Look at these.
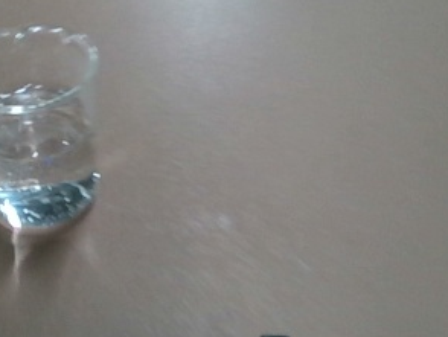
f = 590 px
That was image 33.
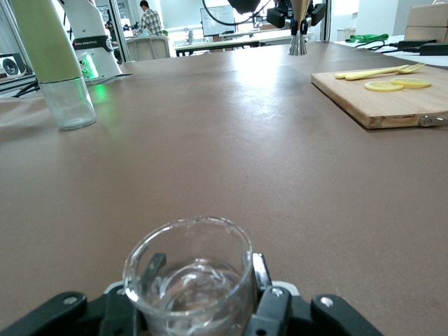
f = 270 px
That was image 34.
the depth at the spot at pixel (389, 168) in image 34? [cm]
About 25.1 centimeters
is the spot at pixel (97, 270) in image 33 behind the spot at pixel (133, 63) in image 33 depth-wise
Nope
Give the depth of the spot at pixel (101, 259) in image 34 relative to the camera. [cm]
About 18.5 centimeters
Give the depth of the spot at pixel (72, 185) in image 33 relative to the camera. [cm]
About 20.2 centimeters
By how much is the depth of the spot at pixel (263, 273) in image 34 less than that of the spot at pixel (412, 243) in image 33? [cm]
9.0 centimeters
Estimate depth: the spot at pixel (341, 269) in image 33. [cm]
About 21.0 centimeters
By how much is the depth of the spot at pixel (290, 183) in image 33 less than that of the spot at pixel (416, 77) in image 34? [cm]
25.0 centimeters
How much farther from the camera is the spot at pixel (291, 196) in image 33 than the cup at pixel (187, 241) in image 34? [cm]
8.5 centimeters
